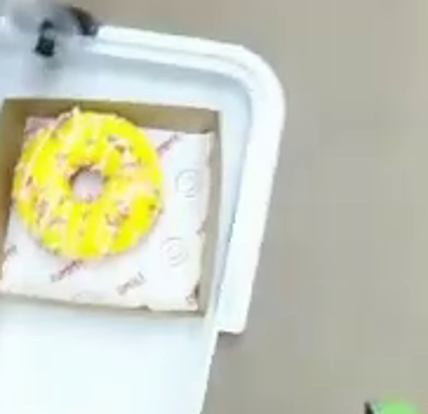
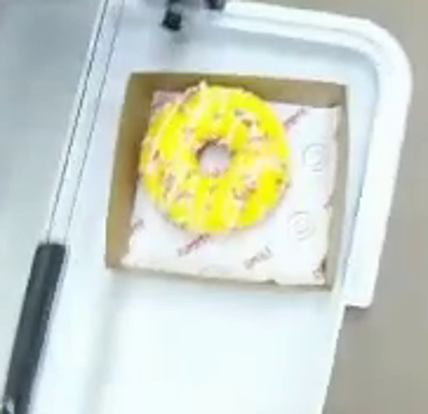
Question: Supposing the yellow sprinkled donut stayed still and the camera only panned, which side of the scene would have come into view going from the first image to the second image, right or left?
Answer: left

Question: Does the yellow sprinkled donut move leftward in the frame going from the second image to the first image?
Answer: yes

